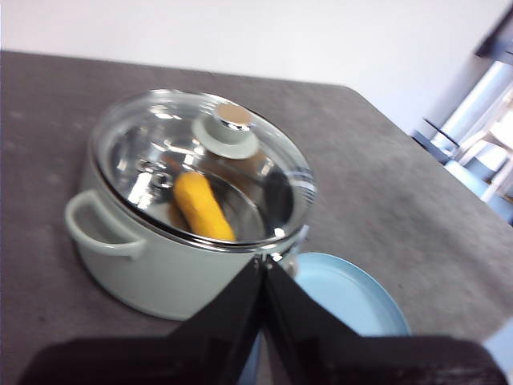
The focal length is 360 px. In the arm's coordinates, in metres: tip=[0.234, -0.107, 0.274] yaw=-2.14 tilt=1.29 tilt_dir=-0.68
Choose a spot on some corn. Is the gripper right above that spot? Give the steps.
Corn: at (203, 207)
Going straight down, the gripper lands: below the image
Gap right in the image ≈ -0.006 m
Gap up in the image ≈ 0.232 m
Image right, in the arm's axes = (cos(yaw), sin(yaw)) = (cos(-2.14), sin(-2.14)) = (-0.539, -0.842)
Image up, in the arm's axes = (-sin(yaw), cos(yaw)) = (0.842, -0.539)
Move = gap right × image right + gap up × image up = -0.006 × (-0.539, -0.842) + 0.232 × (0.842, -0.539) = (0.199, -0.120) m
Target = tip + move = (0.234, -0.107) + (0.199, -0.120) = (0.433, -0.227) m
Distance to move = √(0.199² + (-0.120)²) = 0.232 m
Lined up (within 0.02 m)? 0.232 ≥ 0.02, so no
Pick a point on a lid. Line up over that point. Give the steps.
Lid: at (210, 152)
Going straight down, the gripper lands: below the image
Gap right in the image ≈ -0.017 m
Gap up in the image ≈ 0.241 m
Image right, in the arm's axes = (cos(yaw), sin(yaw)) = (cos(-2.14), sin(-2.14)) = (-0.539, -0.842)
Image up, in the arm's axes = (-sin(yaw), cos(yaw)) = (0.842, -0.539)
Move = gap right × image right + gap up × image up = -0.017 × (-0.539, -0.842) + 0.241 × (0.842, -0.539) = (0.212, -0.116) m
Target = tip + move = (0.234, -0.107) + (0.212, -0.116) = (0.446, -0.223) m
Distance to move = √(0.212² + (-0.116)²) = 0.242 m
Lined up before moving (within 0.02 m)? 0.242 ≥ 0.02, so no
